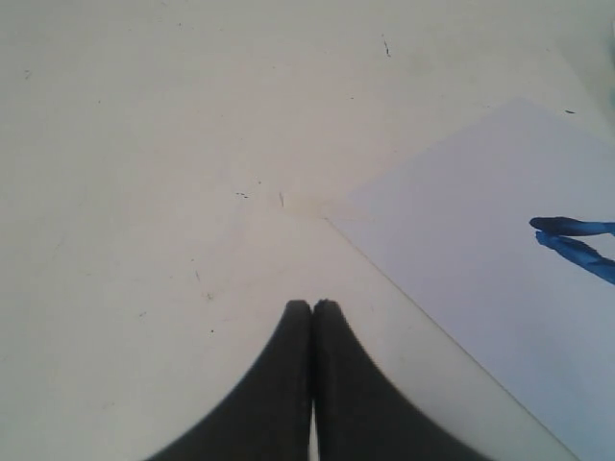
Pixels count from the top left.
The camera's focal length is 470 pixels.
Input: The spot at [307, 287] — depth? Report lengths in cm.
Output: 26.4
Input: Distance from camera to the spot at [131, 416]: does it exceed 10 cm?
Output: Yes.
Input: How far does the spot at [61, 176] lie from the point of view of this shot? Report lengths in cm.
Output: 33.0
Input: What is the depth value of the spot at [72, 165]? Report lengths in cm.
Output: 33.7
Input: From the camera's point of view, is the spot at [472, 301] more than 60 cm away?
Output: No.
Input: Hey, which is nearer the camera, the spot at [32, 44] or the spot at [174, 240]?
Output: spot at [174, 240]
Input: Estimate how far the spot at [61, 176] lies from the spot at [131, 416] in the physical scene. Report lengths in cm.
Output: 18.6
